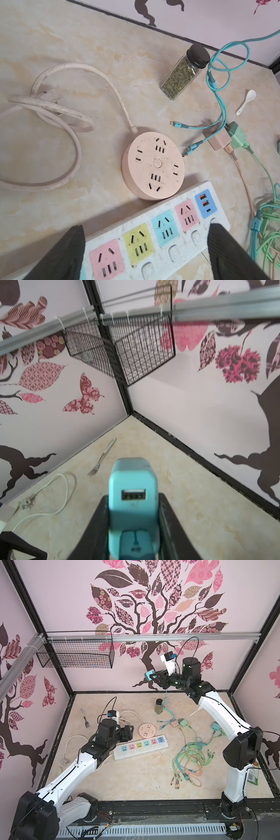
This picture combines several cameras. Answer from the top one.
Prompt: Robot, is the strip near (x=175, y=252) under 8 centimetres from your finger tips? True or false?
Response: false

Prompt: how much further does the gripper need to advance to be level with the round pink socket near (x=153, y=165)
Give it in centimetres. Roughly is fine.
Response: around 17 centimetres

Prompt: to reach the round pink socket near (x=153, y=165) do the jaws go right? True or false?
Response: true

